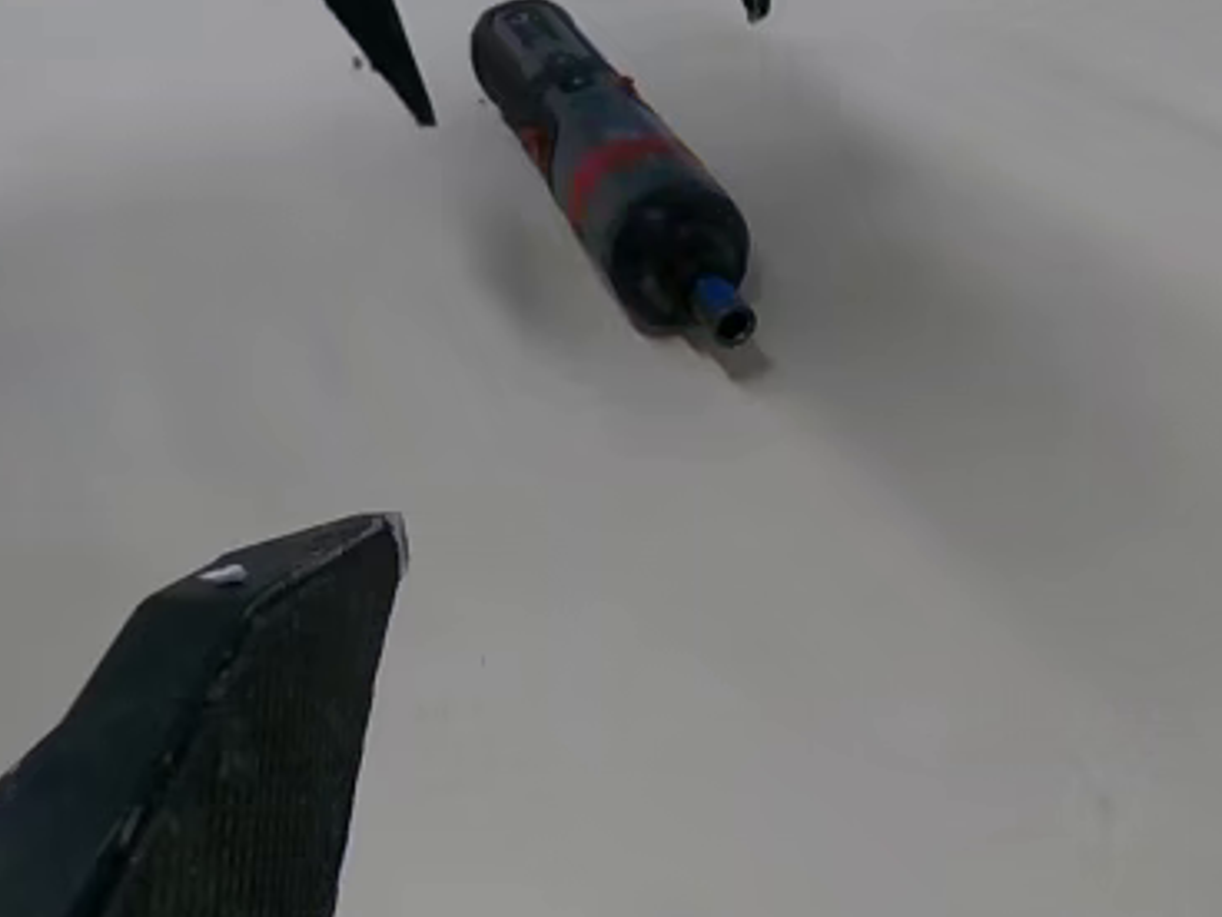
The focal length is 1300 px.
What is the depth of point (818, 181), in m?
0.336
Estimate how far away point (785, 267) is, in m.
0.309
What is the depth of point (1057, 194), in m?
0.313
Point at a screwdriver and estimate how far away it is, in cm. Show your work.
Location: (619, 187)
Endpoints: (561, 212), (679, 136)
Size in the image = sqrt((679 - 561)^2 + (212 - 136)^2) = 140 px
Real size: about 3.4 cm
Distance = focal length * real size / size in the image = 1300 * 3.4 / 140 = 31.6 cm
